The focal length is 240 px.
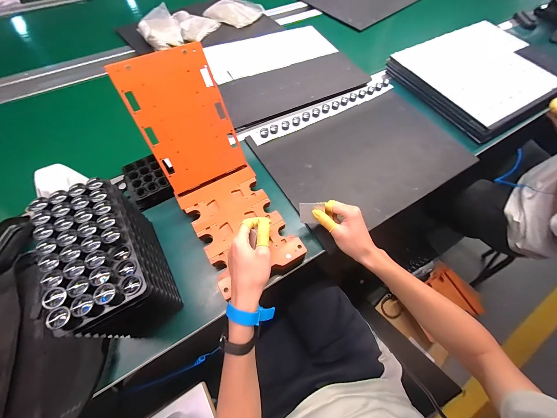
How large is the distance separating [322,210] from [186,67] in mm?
354

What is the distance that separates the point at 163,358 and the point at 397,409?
0.989 m

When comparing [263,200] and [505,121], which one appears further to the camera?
[505,121]

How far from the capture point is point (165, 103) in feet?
1.390

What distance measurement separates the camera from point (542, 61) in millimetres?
732

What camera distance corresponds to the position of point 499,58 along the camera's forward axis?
843mm

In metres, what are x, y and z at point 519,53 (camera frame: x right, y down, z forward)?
(0.801, -0.516, 0.788)

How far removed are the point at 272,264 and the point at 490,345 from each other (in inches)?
14.31

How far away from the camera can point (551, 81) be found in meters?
0.710

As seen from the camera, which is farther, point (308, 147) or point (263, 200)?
point (308, 147)

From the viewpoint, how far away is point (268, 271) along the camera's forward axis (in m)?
0.355

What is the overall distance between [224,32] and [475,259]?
1552mm

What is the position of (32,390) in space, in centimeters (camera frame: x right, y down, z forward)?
(-35.7, 26.3, 34.4)

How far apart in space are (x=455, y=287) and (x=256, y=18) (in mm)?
1264

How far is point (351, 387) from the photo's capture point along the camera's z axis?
1.585ft

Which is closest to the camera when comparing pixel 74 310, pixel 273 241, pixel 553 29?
pixel 74 310

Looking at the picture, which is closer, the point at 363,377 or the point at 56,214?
the point at 56,214

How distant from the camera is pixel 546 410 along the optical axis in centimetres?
28.1

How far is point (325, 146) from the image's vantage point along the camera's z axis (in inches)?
23.77

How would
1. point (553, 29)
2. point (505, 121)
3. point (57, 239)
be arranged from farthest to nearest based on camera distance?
point (553, 29) → point (505, 121) → point (57, 239)

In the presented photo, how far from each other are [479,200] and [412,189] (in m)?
0.377

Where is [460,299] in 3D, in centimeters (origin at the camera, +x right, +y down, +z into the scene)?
(69.8, 34.8, 91.0)

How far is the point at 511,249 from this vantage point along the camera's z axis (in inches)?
30.23
